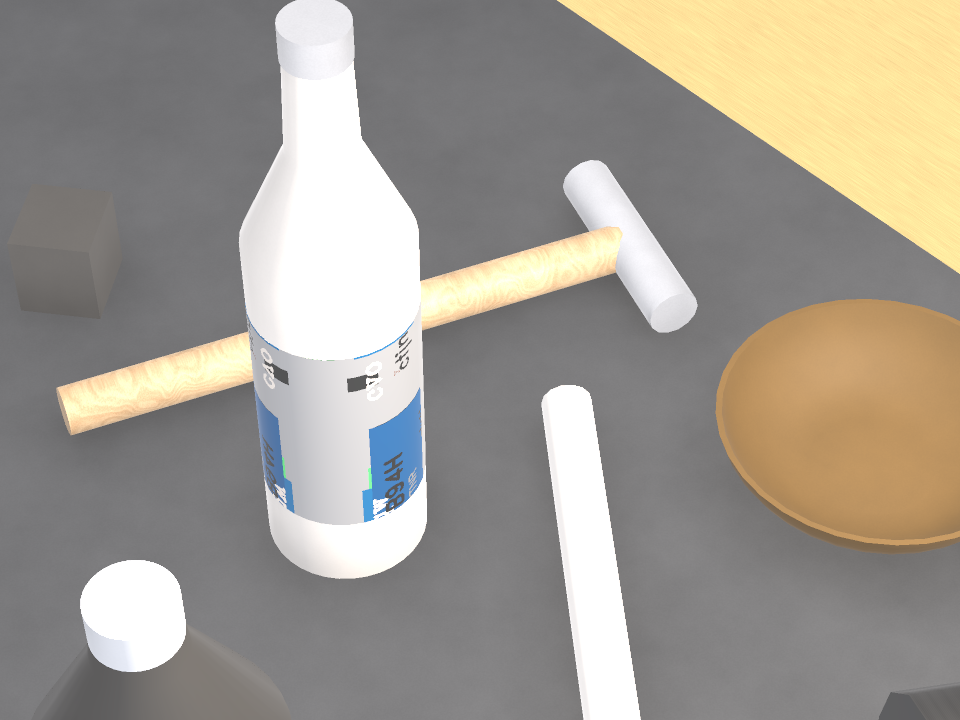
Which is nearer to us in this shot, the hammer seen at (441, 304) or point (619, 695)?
point (619, 695)
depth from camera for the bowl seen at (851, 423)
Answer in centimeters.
114.9 cm
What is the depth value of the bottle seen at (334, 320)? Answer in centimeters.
96.1 cm
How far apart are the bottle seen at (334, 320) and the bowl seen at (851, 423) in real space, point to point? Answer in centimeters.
31.2 cm
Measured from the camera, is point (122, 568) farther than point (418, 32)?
nope
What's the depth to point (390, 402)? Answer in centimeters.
101.1 cm
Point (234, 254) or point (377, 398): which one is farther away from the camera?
point (234, 254)
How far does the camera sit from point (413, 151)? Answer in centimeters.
129.3 cm
